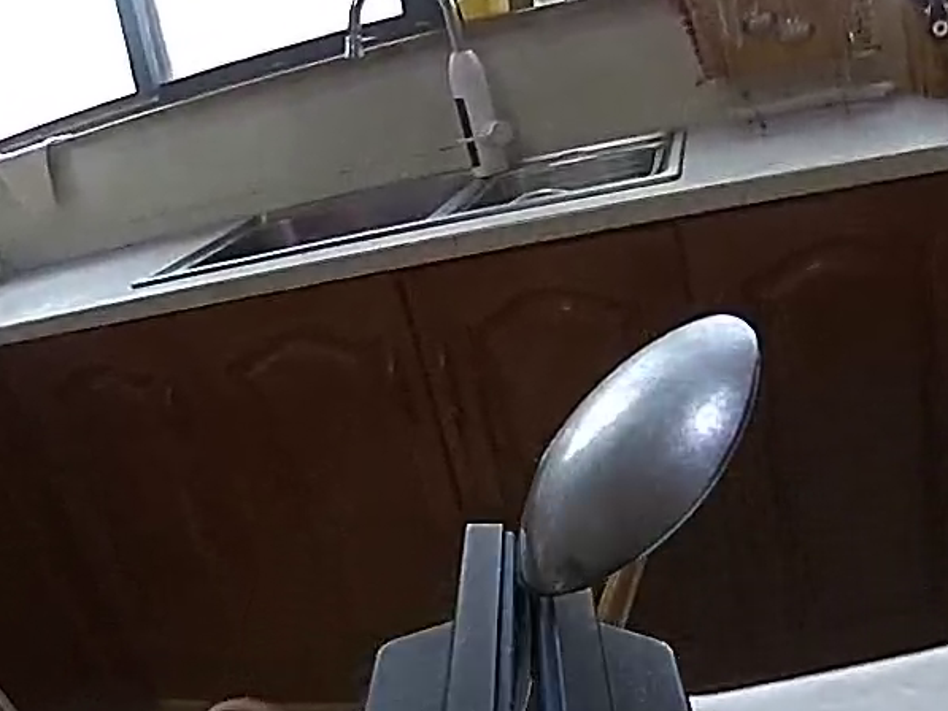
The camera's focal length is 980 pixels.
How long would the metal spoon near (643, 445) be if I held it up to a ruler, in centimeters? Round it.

It measures roughly 4 centimeters.

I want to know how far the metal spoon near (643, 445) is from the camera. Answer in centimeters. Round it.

About 10 centimeters.

